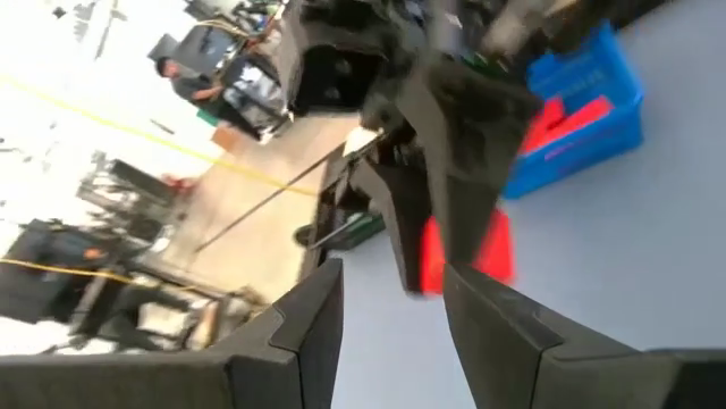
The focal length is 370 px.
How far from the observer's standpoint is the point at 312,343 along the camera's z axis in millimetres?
61

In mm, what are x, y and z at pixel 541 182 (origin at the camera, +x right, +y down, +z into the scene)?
(164, -24, 342)

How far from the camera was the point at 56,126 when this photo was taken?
3.995 metres

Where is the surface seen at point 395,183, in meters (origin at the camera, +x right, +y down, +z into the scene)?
(0.014, -0.012, 0.181)

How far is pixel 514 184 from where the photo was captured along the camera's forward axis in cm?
34.6

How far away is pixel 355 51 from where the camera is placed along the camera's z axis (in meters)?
0.175

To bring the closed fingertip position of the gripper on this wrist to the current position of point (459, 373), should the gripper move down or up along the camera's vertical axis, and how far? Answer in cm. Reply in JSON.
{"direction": "down", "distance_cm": 12.5}

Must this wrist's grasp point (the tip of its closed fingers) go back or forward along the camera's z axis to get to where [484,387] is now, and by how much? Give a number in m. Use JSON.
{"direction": "back", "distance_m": 0.030}

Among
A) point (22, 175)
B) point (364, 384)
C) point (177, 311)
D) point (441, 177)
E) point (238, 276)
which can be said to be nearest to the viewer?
point (441, 177)

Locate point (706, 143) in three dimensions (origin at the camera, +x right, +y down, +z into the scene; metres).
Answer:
(0.245, -0.046, 0.262)

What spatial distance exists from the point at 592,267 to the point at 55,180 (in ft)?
16.898

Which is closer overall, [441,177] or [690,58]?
[441,177]

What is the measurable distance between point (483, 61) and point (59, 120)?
524.3cm

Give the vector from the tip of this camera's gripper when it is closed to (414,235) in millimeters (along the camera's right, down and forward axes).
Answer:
(12, -7, 57)

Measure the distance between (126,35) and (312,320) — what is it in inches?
221.42

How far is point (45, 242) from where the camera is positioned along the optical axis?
216.0cm

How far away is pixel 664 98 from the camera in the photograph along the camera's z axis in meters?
0.302

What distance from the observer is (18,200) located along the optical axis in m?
3.758

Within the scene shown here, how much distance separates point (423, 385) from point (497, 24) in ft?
1.000

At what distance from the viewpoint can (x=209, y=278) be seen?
3955 millimetres

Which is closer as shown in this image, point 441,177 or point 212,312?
point 441,177

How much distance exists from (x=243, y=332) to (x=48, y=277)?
9.332 ft

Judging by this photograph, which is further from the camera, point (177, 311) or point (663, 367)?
point (177, 311)

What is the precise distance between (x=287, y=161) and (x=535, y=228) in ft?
12.581

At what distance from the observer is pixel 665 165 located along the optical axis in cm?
27.5

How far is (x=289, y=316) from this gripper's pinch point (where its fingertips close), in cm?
4.8

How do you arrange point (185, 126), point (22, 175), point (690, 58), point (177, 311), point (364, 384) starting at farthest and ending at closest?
point (185, 126) → point (22, 175) → point (177, 311) → point (364, 384) → point (690, 58)
